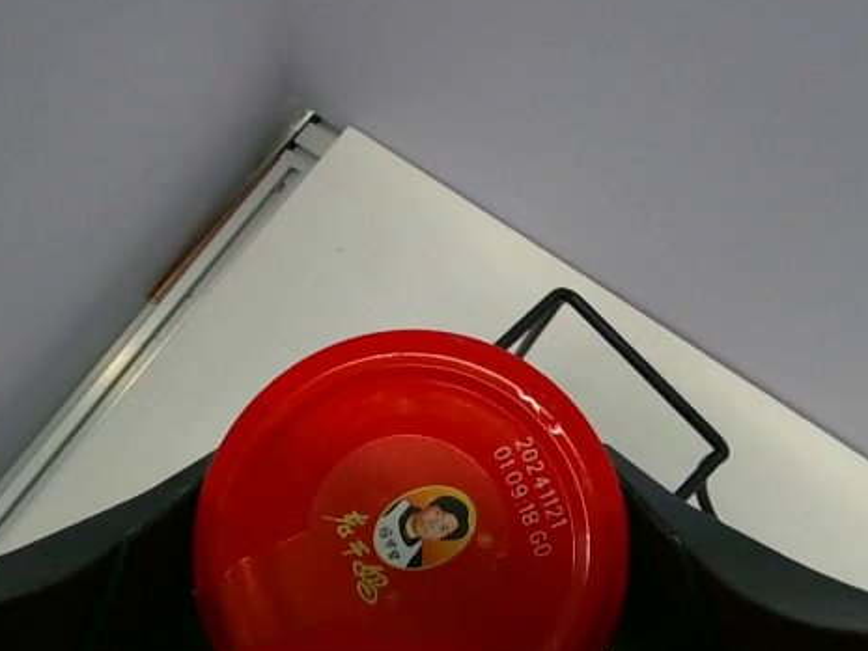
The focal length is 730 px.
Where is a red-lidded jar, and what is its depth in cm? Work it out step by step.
Position in the image: (411, 525)
Endpoints: (195, 553), (626, 553)
Apparent span = 626 - 195 = 431 px
Real span ≈ 6.3 cm
Depth = focal length * real span / apparent span = 730 * 6.3 / 431 = 10.7 cm
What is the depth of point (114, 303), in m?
0.503
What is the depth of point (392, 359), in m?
0.108
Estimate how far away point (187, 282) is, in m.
0.518
